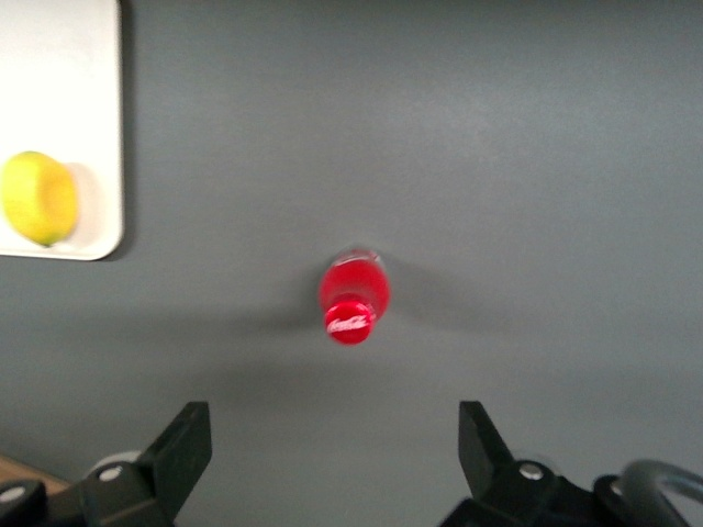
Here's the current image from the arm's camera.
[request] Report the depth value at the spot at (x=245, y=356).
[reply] Around 42.1 centimetres.
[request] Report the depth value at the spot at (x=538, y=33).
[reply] Around 37.4 centimetres.
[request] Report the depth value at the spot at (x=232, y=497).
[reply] Around 44.4 centimetres.
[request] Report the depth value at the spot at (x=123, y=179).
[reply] Around 39.7 centimetres.
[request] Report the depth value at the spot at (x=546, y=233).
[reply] Around 39.9 centimetres.
